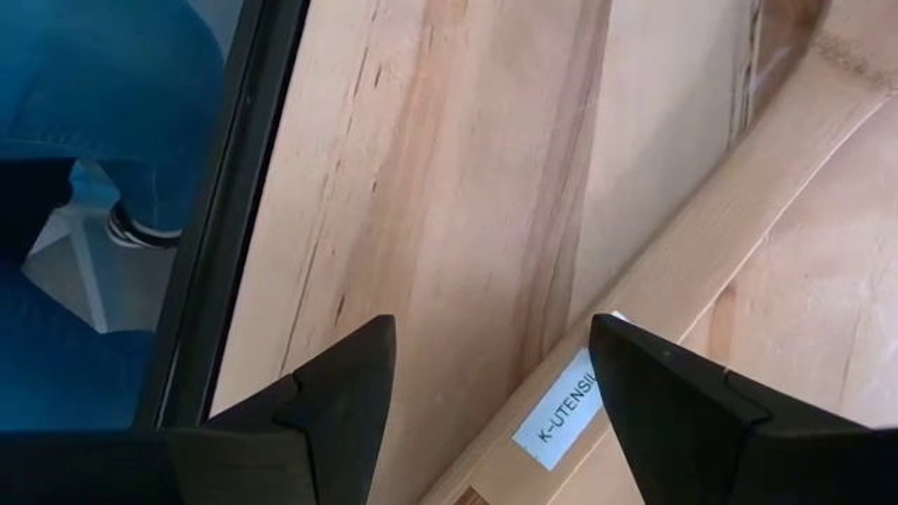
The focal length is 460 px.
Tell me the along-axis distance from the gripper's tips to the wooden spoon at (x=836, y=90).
1.7 inches

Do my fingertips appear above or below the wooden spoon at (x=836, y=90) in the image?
below

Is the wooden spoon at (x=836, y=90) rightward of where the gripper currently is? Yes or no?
yes

